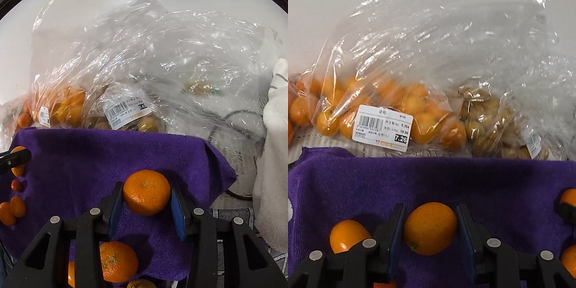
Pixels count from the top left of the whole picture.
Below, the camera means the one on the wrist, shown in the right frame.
To grasp the price label at column 380, row 112, the gripper must open about 3.8cm.
From where the picture was taken, the price label at column 380, row 112 is about 16.3cm away.
distance from the oval kumquat at column 429, row 228 to the purple towel at column 463, row 182 is roughly 6.6cm
